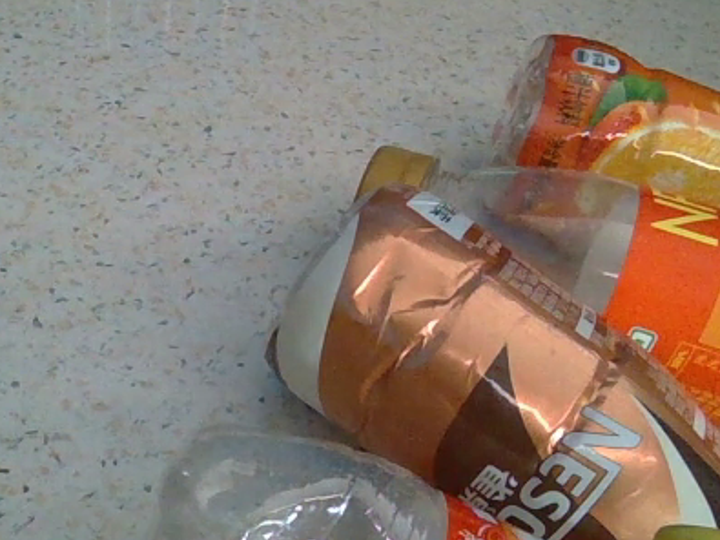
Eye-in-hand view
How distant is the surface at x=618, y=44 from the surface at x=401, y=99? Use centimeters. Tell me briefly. 15.7 cm or so.
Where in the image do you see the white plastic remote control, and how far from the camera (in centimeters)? I don't see a white plastic remote control.
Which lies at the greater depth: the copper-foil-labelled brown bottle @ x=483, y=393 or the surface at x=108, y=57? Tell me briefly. The surface at x=108, y=57.
